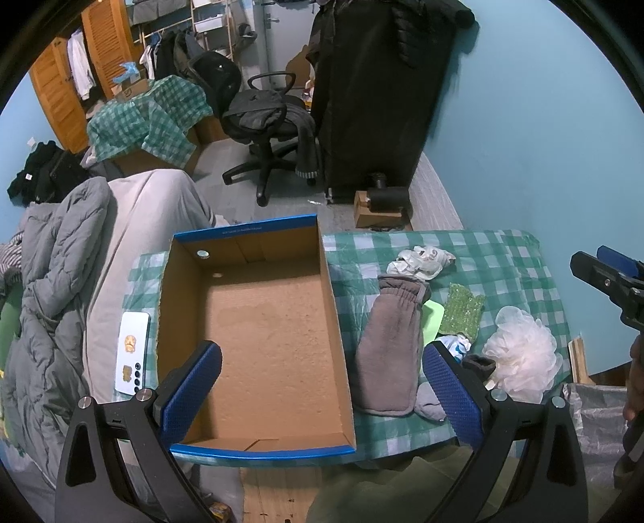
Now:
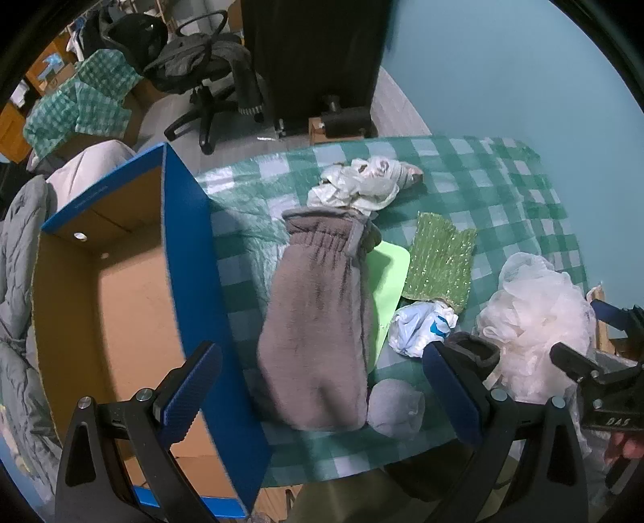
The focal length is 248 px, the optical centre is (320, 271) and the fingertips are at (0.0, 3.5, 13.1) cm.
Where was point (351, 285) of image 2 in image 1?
[415, 320]
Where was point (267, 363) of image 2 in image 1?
[363, 361]
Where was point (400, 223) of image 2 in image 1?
[439, 289]
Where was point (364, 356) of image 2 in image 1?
[417, 363]
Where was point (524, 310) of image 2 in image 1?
[509, 338]
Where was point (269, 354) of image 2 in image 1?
[366, 355]
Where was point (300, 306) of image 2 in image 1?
[388, 328]
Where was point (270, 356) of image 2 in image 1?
[366, 356]
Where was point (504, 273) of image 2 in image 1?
[498, 318]
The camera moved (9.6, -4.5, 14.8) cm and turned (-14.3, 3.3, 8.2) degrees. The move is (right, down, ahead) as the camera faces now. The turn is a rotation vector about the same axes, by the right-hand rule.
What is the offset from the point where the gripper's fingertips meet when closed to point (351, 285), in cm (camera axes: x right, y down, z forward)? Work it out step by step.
In image 1: (415, 320)
Lens distortion: too large to triangulate
Estimated depth ≈ 20.2 cm
Right of the camera = (x − centre x) × depth ÷ focal length = (351 − 320) × 20.2 ÷ 248 = 2.5 cm
Down from the camera = (y − centre y) × depth ÷ focal length = (285 − 271) × 20.2 ÷ 248 = 1.1 cm
Offset = (right, down, depth) − fingertips = (2.5, 1.1, 20.2) − (0.0, 3.5, 13.1) = (2.5, -2.4, 7.1) cm
Between the fingers? no
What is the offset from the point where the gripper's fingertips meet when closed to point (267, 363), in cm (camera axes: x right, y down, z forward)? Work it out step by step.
In image 1: (363, 361)
Lens distortion: too large to triangulate
Estimated depth ≈ 19.8 cm
Right of the camera ≈ -4.5 cm
Down from the camera ≈ 7.9 cm
Offset = (right, down, depth) − fingertips = (-4.5, 7.9, 19.8) − (0.0, 3.5, 13.1) = (-4.5, 4.4, 6.7) cm
Between the fingers? no
